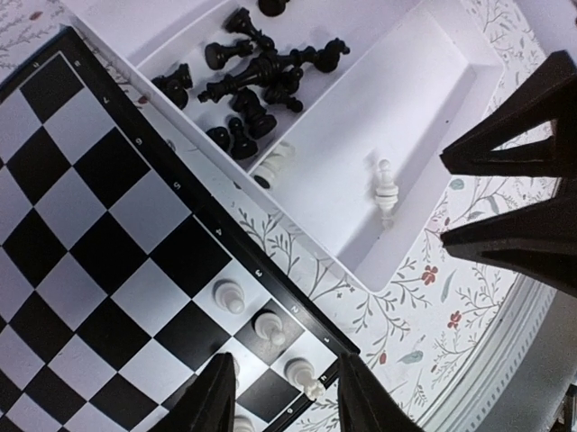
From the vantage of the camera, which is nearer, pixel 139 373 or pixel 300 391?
pixel 139 373

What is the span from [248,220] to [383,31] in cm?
18.8

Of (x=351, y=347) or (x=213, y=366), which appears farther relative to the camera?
(x=351, y=347)

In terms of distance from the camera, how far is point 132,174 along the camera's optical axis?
0.14m

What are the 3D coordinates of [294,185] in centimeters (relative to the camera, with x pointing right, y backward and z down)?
(0.5, -18.9, -1.6)

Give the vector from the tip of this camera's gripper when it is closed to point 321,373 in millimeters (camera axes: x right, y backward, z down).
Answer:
(22, -85, 52)

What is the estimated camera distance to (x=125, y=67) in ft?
0.43

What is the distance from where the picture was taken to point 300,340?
174mm

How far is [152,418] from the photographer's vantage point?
0.14 m

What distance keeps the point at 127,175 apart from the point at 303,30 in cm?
15.2

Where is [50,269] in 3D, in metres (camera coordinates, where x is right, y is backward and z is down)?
(-0.124, -0.127, 0.031)

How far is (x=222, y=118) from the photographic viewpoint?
0.569 feet

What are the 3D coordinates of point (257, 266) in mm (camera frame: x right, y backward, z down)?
(-16, -167, 30)

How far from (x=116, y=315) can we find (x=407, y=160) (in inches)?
8.65

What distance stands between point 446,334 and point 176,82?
289 millimetres

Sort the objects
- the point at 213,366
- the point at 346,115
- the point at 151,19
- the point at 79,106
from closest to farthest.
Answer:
the point at 213,366
the point at 79,106
the point at 151,19
the point at 346,115

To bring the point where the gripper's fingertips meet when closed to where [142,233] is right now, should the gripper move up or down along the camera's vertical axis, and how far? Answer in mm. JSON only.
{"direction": "up", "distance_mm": 41}

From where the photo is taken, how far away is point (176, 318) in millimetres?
150

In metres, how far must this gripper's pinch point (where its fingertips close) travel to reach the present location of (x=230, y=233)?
0.09

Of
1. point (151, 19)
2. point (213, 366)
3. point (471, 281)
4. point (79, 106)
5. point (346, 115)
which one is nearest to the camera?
point (213, 366)

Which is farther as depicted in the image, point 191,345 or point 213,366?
point 191,345

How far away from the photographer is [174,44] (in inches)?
5.58

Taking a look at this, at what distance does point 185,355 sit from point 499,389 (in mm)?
379

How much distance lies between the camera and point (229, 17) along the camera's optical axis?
16.6 cm

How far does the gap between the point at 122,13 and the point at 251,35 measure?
3.45 inches

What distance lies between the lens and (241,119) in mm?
177

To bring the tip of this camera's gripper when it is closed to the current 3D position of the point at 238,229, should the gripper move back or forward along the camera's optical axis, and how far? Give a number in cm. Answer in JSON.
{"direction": "forward", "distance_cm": 7.0}
